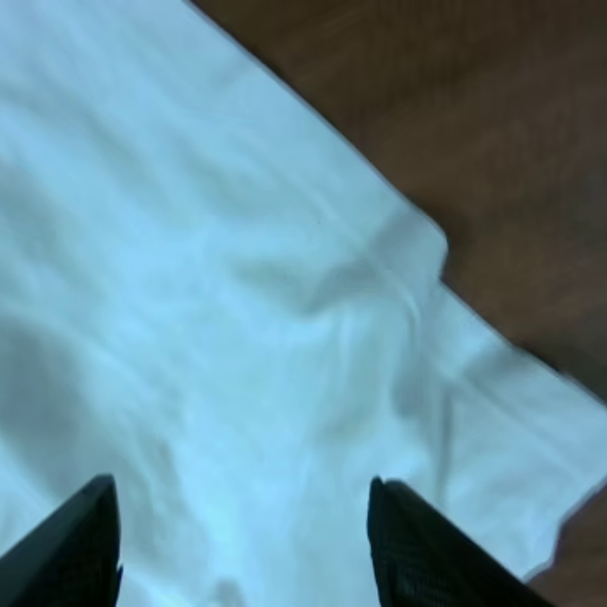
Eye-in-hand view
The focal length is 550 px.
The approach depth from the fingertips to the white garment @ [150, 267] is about 15.3 cm.
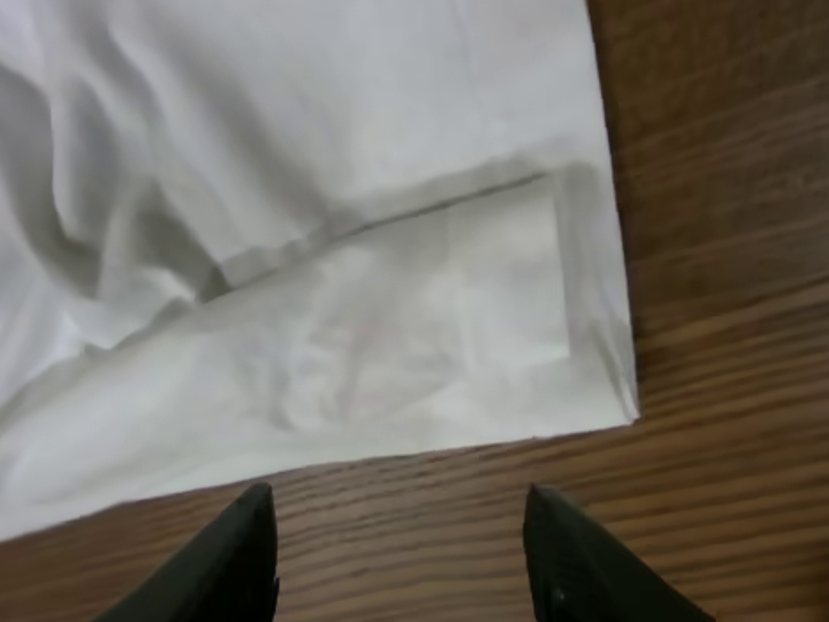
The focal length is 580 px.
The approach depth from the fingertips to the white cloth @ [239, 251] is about 8.1 cm.
